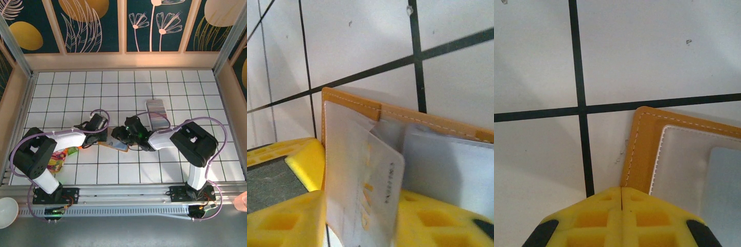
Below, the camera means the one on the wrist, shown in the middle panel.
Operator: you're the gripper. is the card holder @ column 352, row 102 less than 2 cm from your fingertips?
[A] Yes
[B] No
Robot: [B] No
